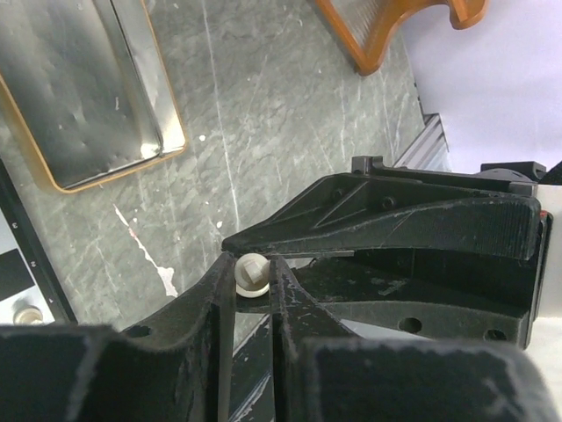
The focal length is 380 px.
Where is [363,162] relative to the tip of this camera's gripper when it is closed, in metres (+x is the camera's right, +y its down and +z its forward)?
(0.054, -0.044, 0.053)

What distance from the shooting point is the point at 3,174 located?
0.859 feet

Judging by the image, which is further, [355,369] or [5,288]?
[5,288]

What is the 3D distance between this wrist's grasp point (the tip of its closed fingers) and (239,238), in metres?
0.02

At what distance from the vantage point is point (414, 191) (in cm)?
17.1

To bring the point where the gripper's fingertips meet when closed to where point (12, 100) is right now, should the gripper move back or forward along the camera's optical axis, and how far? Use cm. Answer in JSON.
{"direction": "forward", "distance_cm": 8.8}

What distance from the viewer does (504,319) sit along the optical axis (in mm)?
150

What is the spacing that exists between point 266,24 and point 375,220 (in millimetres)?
380

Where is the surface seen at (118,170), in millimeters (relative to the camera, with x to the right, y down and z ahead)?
(-145, -35, 332)

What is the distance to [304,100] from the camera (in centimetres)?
50.6

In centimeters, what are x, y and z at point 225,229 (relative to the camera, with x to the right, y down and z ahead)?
(-6.2, 2.1, 42.1)

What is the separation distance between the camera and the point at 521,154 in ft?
2.46

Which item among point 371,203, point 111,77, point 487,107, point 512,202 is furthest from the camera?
point 487,107

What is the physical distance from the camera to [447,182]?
17.6 cm

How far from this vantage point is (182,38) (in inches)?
14.79

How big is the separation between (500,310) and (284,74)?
1.302ft

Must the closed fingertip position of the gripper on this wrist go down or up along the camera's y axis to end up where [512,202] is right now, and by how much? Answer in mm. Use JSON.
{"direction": "up", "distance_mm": 21}

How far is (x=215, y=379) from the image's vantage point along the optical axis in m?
0.08

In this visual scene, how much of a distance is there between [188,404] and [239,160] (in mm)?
385

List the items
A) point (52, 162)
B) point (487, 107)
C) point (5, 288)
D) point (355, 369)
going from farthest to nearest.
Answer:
1. point (487, 107)
2. point (52, 162)
3. point (5, 288)
4. point (355, 369)

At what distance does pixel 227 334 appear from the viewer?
0.10 meters

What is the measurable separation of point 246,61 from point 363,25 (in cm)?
24.0

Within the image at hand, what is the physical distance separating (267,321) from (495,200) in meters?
0.37

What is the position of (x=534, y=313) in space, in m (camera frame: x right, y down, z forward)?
(0.104, 0.042, 0.157)

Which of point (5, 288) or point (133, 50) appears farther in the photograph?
point (133, 50)

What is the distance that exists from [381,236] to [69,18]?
30.6cm

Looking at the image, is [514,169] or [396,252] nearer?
[396,252]
